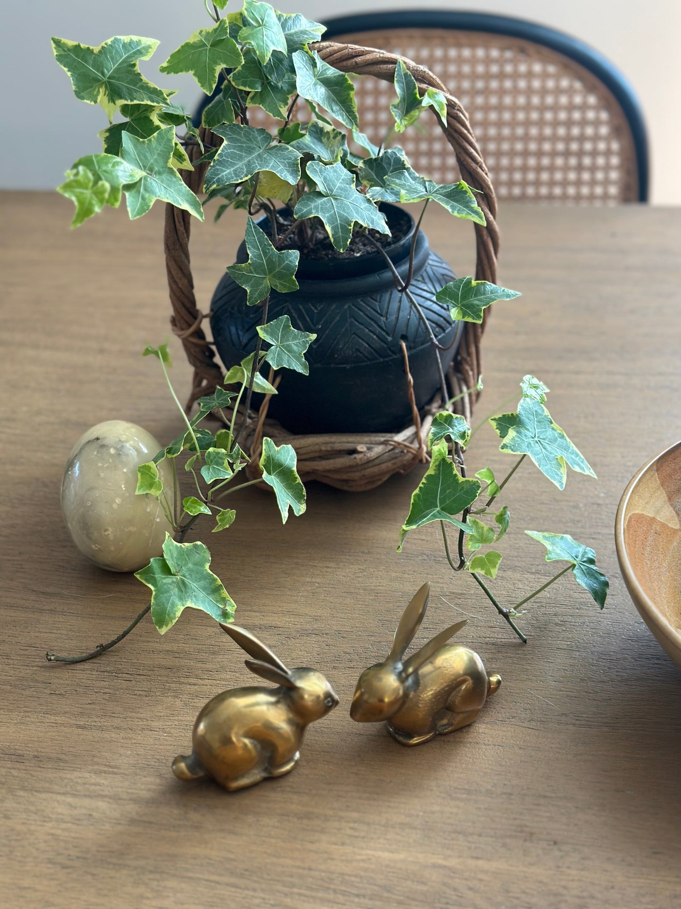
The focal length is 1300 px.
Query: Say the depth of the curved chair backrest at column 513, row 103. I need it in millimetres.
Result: 1400 mm
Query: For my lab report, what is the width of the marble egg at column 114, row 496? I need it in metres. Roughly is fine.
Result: 0.06 m
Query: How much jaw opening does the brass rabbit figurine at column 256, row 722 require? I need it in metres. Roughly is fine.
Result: 0.07 m
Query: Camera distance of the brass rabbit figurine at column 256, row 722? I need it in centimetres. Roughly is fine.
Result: 62 cm
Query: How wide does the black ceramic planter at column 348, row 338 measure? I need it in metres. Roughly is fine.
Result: 0.14 m
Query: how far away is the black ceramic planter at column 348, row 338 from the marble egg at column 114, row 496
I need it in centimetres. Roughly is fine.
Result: 16 cm
